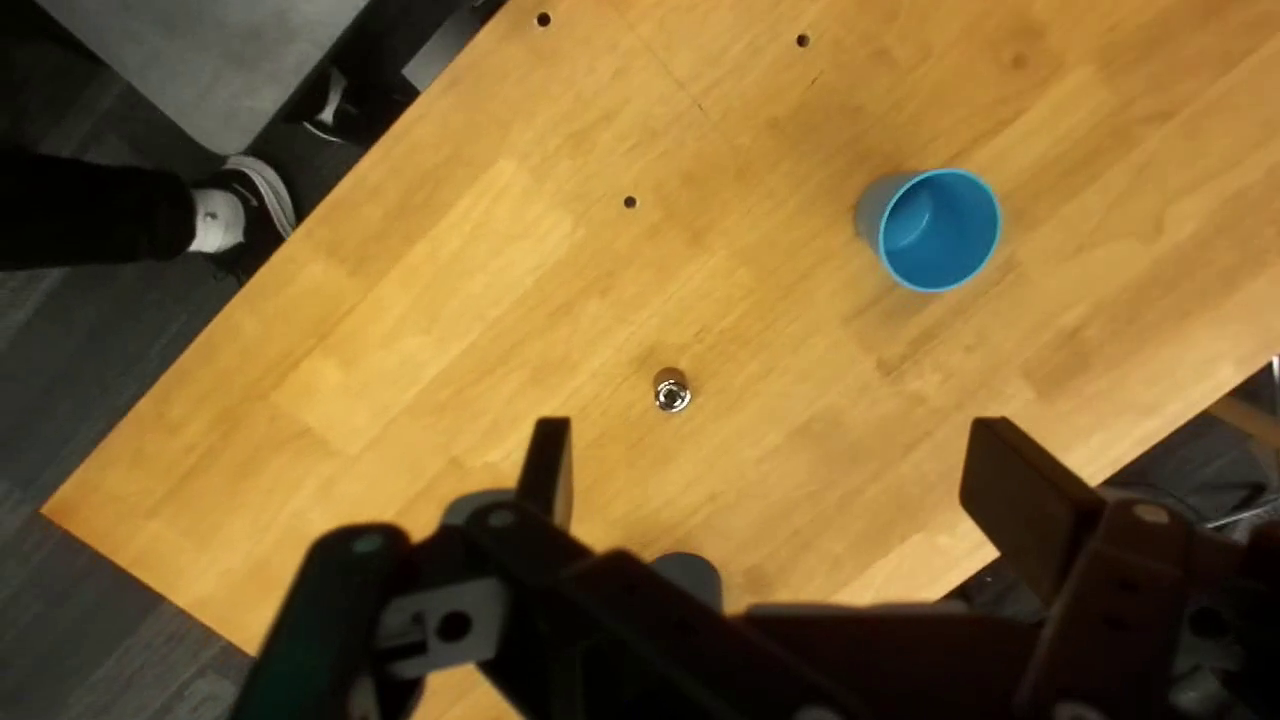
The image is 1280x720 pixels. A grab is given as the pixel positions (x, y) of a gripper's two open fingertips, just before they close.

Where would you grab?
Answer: [[849, 200], [907, 214]]

